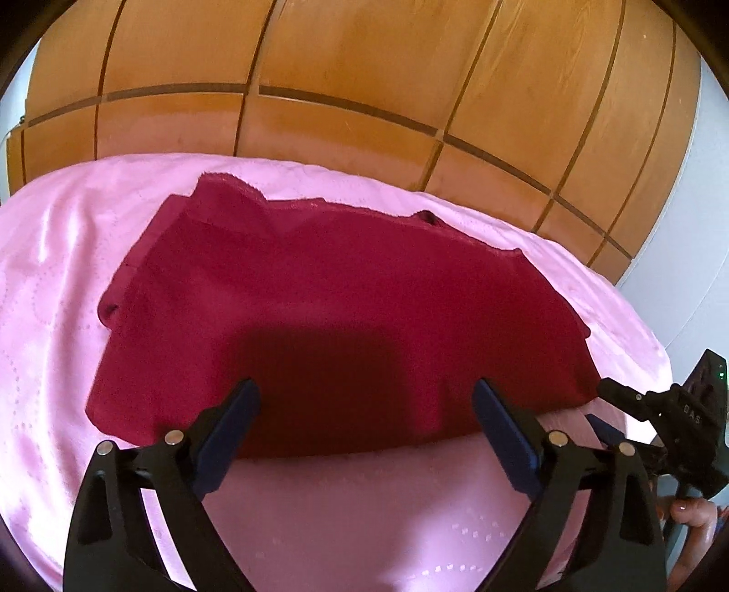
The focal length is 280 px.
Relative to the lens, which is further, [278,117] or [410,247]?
[278,117]

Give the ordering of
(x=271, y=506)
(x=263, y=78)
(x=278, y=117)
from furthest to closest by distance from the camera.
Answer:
(x=278, y=117)
(x=263, y=78)
(x=271, y=506)

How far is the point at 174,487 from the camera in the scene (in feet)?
0.145

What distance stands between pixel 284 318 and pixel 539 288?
0.314 meters

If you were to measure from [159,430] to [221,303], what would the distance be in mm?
91

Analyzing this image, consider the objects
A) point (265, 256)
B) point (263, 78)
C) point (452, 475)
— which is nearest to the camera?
point (452, 475)

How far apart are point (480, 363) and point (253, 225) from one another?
220mm

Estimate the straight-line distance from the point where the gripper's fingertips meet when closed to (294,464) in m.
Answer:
0.058

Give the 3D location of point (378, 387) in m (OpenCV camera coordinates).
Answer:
(0.010, 0.052, 0.164)

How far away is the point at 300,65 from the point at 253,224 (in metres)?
0.366

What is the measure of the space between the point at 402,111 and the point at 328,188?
23.3 centimetres

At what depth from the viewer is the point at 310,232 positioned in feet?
0.782

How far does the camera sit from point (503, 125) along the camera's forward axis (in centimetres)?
44.7

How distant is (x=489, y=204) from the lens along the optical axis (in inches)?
23.13

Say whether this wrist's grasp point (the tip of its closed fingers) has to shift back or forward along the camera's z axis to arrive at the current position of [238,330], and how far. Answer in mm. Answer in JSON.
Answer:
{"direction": "forward", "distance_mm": 27}

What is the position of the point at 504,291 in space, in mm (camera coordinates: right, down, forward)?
(156, -12, 279)

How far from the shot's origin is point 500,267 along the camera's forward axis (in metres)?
0.308

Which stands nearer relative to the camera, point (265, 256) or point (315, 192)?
point (265, 256)

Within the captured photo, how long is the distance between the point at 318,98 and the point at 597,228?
0.875m

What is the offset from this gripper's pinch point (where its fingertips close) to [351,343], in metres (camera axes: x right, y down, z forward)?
(-0.006, -0.008, 0.050)

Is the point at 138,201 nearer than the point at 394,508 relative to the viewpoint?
No

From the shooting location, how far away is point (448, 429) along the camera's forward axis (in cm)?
15.8

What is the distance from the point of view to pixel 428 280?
248mm

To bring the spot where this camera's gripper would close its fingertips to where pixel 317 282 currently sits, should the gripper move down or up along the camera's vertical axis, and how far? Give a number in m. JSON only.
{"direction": "up", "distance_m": 0.050}

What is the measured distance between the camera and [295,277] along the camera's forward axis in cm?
20.5

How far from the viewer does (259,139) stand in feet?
1.426

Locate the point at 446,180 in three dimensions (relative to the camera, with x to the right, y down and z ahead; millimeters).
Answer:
(183, -264, 542)
